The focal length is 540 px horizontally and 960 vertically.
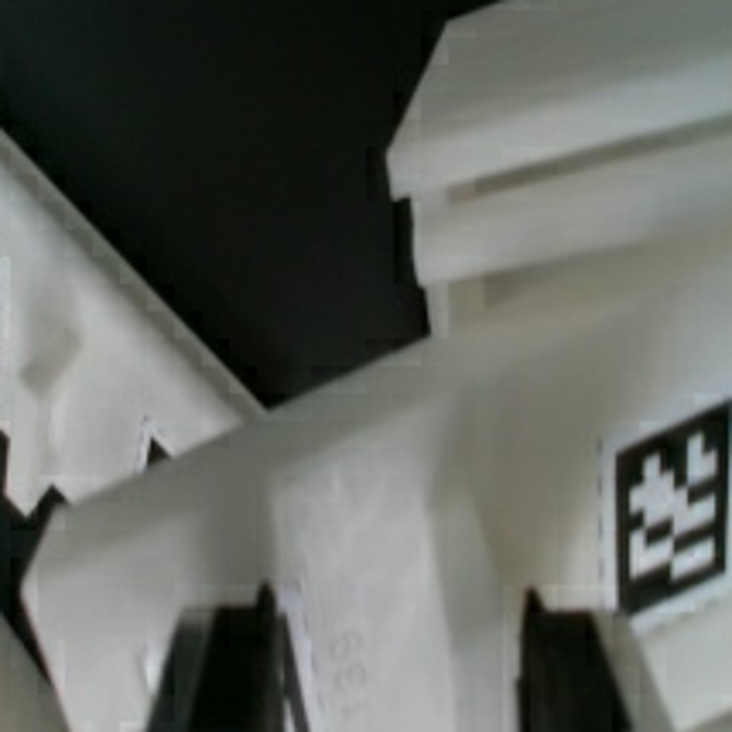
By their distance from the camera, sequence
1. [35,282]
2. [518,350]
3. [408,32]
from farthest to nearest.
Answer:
[35,282]
[408,32]
[518,350]

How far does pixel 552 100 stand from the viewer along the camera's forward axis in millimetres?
70

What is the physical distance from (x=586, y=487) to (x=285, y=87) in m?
0.089

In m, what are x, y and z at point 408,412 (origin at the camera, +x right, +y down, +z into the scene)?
(0.007, 0.004, 0.087)

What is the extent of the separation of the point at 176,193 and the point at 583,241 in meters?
0.117

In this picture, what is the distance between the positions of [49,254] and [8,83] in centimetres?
3.3

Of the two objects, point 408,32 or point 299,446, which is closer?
point 299,446

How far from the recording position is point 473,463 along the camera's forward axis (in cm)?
9.0

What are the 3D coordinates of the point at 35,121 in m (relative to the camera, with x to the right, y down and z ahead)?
(-0.097, -0.040, 0.160)

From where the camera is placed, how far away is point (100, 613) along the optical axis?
0.089m

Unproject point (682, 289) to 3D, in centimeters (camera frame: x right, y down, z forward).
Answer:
(5.1, -0.7, 8.7)

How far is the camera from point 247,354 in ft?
0.528

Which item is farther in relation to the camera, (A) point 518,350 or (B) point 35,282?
(B) point 35,282

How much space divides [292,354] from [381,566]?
73 mm

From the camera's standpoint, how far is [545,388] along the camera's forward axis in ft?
0.292

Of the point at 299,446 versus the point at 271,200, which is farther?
the point at 271,200

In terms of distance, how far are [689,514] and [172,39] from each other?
13.3 centimetres

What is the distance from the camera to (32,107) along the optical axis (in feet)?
0.521

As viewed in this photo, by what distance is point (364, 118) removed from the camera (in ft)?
0.436

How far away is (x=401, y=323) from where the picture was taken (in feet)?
0.476

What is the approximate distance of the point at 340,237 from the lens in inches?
5.64

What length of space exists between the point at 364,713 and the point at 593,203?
0.062 meters

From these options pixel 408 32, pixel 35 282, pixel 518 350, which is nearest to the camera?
pixel 518 350
